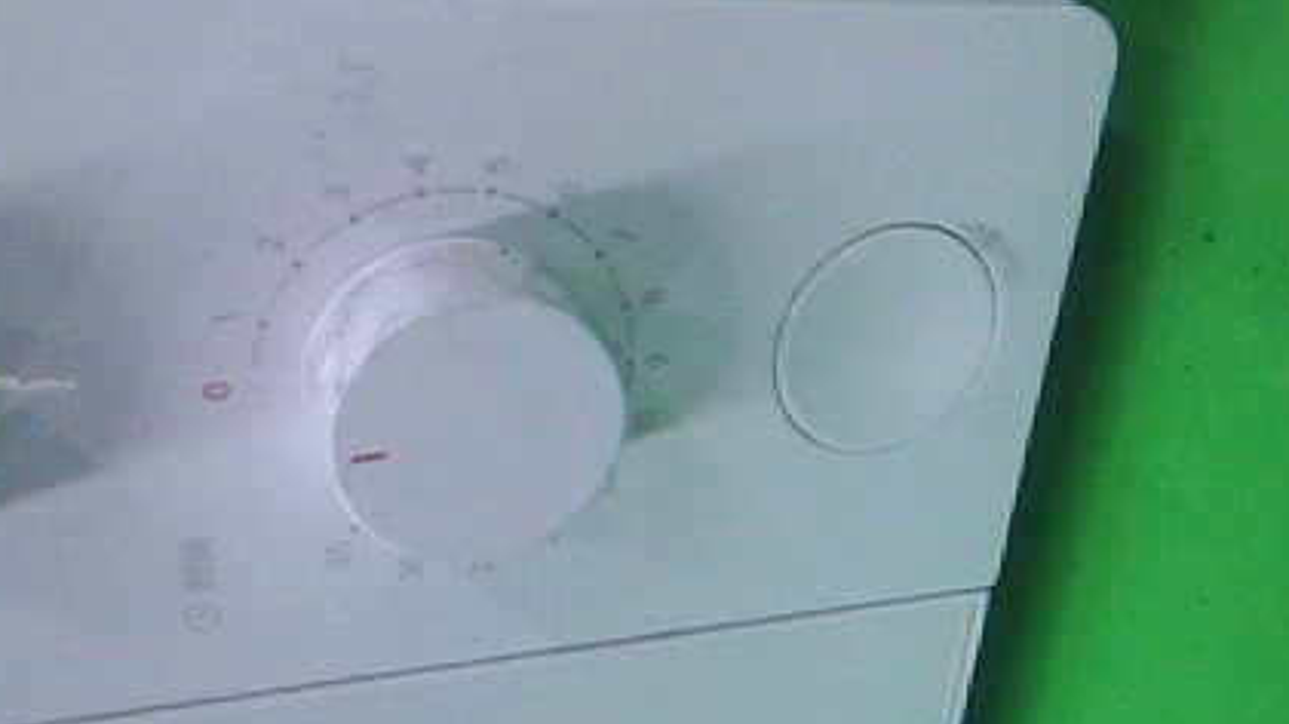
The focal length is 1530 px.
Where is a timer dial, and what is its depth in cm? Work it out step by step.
Location: (461, 385)
Edges: (390, 256), (533, 542)
Size in pixels = sqrt((533 - 390)^2 + (542 - 256)^2) = 320 px
True size ≈ 3.8 cm
Distance from the camera = focal length * true size / size in pixels = 1530 * 3.8 / 320 = 18.2 cm
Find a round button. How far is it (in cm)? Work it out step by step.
Location: (891, 326)
Edges: (797, 426), (975, 248)
Size in pixels = sqrt((975 - 797)^2 + (426 - 248)^2) = 252 px
True size ≈ 3.4 cm
Distance from the camera = focal length * true size / size in pixels = 1530 * 3.4 / 252 = 20.6 cm
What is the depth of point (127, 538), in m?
0.190
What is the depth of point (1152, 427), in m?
0.220
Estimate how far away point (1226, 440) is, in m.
0.206
